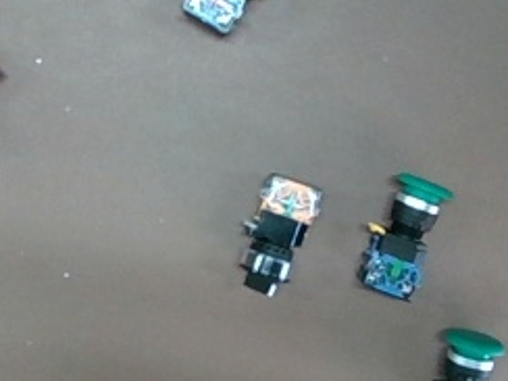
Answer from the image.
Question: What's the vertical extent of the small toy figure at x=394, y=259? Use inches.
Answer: 1.0 inches

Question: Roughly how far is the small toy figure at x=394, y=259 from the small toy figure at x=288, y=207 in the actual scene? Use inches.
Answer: 3.0 inches

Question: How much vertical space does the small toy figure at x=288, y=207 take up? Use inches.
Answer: 0.9 inches

